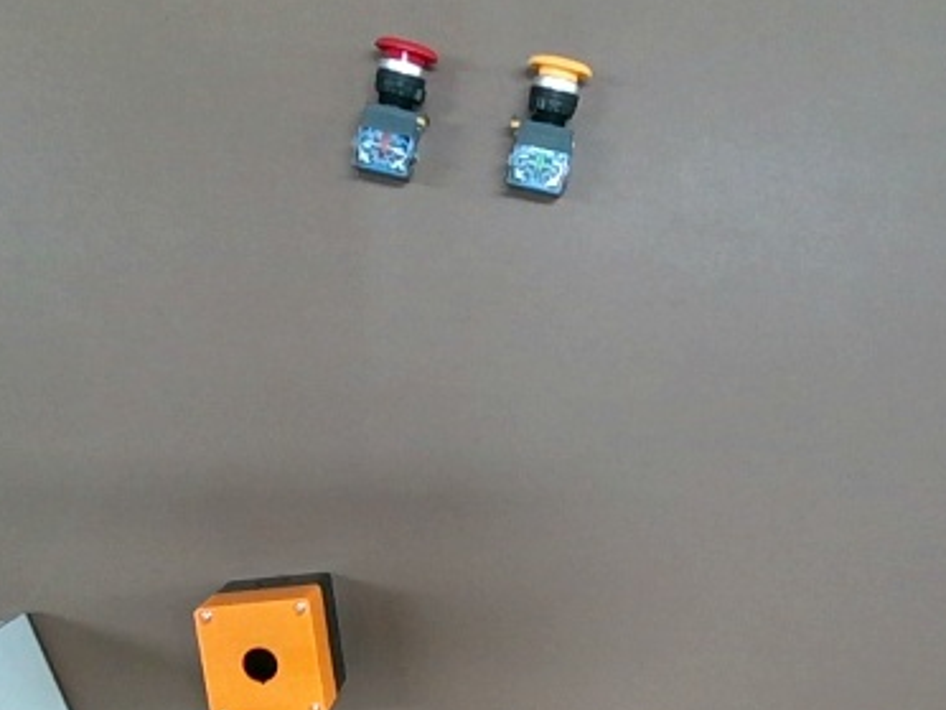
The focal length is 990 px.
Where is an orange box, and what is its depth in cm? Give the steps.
Pixel: (265, 634)
Opposite edges: (201, 660), (340, 643)
Span in the image = sqrt((340 - 201)^2 + (660 - 643)^2) = 140 px
Physical span ≈ 8.6 cm
Depth = focal length * physical span / span in the image = 990 * 8.6 / 140 = 60.8 cm
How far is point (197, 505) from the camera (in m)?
0.649
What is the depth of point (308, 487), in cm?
64.6
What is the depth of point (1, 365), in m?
0.638
